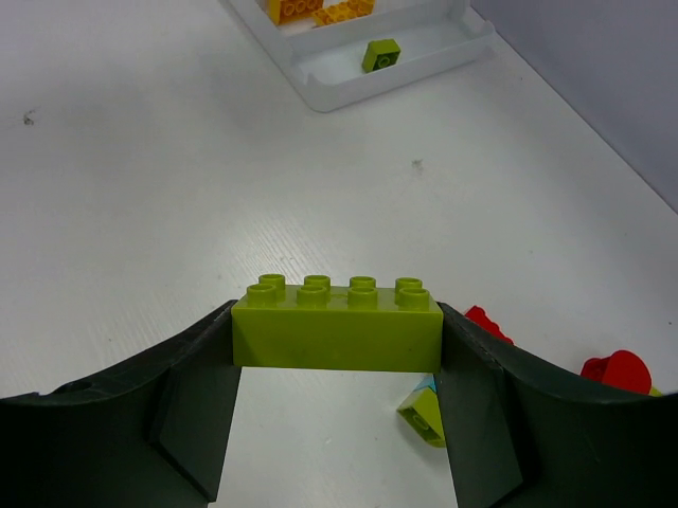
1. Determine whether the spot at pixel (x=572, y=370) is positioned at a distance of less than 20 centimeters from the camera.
No.
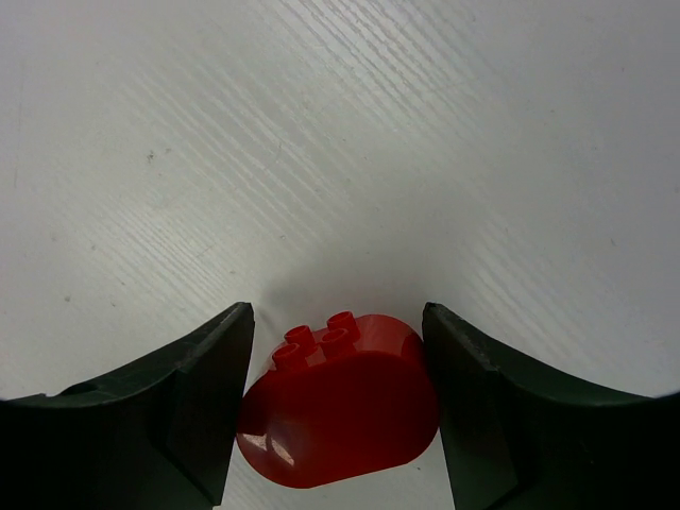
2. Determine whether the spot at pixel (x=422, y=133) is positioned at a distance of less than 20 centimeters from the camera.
Yes.
